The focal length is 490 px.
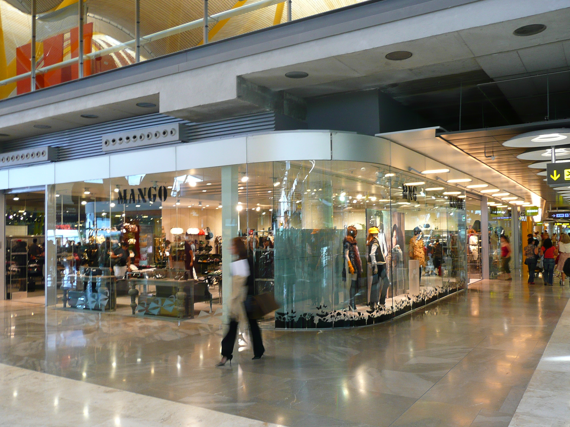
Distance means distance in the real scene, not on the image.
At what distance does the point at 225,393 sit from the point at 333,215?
4341mm

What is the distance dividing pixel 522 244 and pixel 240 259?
22.9m

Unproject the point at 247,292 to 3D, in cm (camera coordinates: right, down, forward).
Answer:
(-49, 105, 649)

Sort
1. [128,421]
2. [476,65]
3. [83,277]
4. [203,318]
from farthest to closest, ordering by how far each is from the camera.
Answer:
[83,277], [203,318], [476,65], [128,421]

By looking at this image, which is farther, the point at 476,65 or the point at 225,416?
the point at 476,65

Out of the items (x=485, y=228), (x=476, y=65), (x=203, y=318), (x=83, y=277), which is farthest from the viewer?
(x=485, y=228)

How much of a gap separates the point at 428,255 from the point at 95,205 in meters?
8.03

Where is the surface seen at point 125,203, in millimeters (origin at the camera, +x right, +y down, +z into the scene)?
(-3545, -224, 10893)

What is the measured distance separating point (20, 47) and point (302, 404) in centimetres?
1217

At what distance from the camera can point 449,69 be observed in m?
8.49

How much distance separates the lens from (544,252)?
15994mm

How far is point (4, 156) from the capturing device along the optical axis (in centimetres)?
1365

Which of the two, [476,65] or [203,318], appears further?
[203,318]

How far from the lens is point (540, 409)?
4.59 meters

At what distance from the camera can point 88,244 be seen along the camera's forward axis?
11.7m

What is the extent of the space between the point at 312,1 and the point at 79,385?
6.51 metres

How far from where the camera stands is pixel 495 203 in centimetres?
1970

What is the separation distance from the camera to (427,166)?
11334 mm

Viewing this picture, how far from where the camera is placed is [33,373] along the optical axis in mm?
6080

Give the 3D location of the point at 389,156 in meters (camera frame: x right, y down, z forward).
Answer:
(2.02, -1.10, 9.45)

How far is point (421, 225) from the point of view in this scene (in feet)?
37.2

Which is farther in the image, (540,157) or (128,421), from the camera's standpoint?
(540,157)

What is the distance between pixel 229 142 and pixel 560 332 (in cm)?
670
